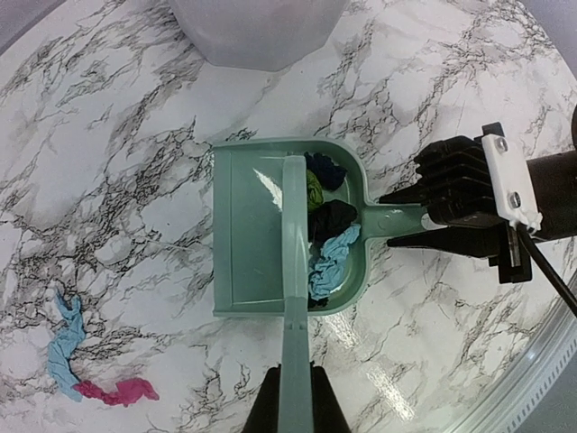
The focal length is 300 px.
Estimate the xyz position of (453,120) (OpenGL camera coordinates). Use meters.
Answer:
(0.174, 0.112, -0.291)

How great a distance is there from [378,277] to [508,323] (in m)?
0.188

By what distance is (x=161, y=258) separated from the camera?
24.4cm

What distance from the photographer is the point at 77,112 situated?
240 mm

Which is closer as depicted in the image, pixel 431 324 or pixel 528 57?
pixel 431 324

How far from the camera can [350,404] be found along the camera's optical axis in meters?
0.254

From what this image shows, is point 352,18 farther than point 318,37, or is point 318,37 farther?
point 352,18

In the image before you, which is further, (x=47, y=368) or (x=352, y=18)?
(x=352, y=18)

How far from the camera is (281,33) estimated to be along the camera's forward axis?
20.3 centimetres

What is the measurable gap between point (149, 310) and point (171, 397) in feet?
0.281

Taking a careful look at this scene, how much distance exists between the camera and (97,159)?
0.241m

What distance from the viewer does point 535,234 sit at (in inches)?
6.00

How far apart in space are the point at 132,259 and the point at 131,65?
0.193 metres

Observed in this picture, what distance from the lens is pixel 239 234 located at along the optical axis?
23.5 centimetres

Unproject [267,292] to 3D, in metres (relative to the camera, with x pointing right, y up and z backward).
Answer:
(-0.021, -0.054, -0.229)

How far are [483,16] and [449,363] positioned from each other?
1.546 feet

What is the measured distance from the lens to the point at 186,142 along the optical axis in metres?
0.253
